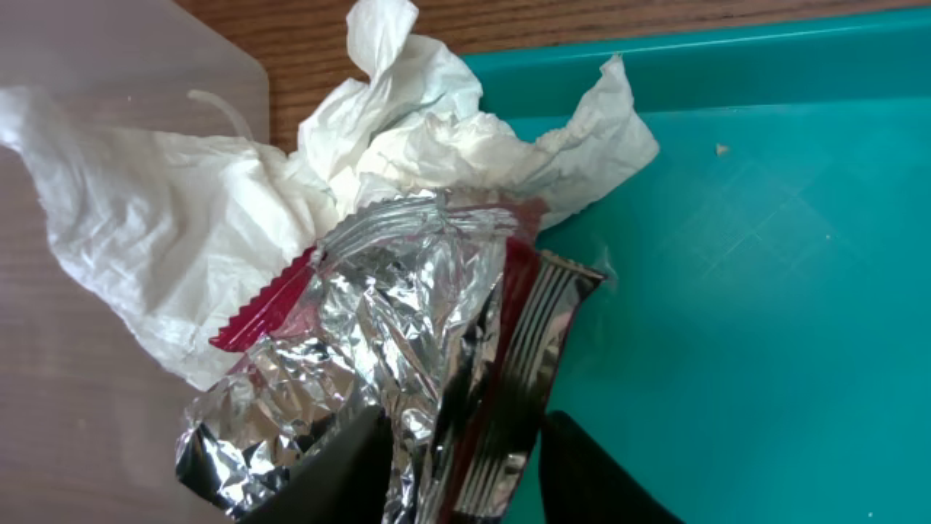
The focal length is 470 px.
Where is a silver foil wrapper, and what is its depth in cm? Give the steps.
Position in the image: (422, 332)
Endpoints: (284, 321), (537, 425)
Size in pixels = sqrt((537 - 284)^2 + (425 - 321)^2) = 274 px
Real size: about 5.2 cm
Depth = focal length * real size / size in pixels = 470 * 5.2 / 274 = 8.9 cm
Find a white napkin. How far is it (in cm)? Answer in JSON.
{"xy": [185, 213], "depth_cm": 10.4}
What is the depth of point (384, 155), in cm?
11.8
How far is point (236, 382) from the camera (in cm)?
9.0
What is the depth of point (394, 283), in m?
0.085
